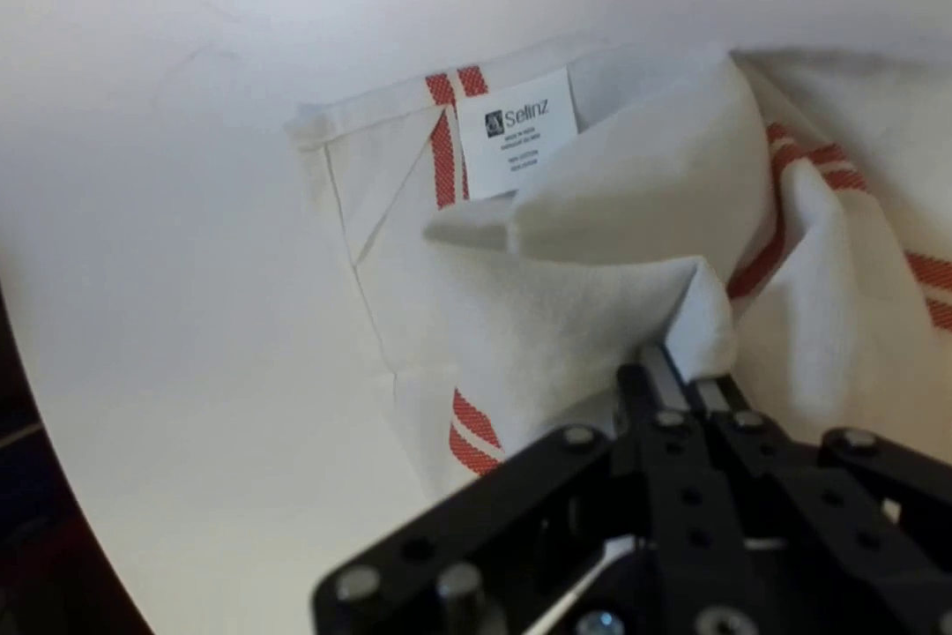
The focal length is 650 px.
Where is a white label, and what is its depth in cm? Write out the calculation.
Pixel: (516, 132)
Endpoints: (463, 153), (577, 115)
Size in the image = sqrt((577 - 463)**2 + (153 - 115)**2) = 120 px
Physical size ~ 5.1 cm
Distance = focal length * physical size / size in the image = 650 * 5.1 / 120 = 27.6 cm
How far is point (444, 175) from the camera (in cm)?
28.1
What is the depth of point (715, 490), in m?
0.10
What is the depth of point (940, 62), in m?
0.23
